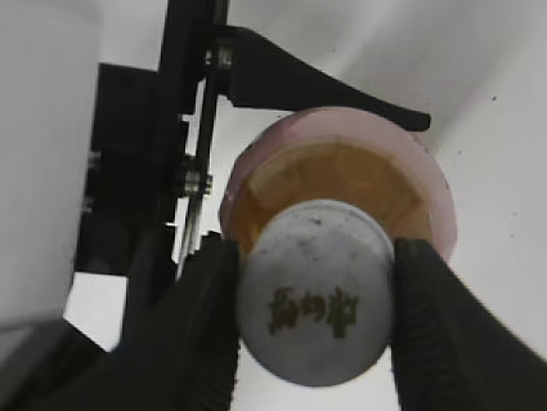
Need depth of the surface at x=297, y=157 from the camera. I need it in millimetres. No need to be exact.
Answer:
126
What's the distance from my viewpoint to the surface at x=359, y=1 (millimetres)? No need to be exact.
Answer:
287
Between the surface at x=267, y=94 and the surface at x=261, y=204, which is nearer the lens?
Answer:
surface at x=261, y=204
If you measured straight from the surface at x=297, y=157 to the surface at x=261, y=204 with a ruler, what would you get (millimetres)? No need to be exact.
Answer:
12
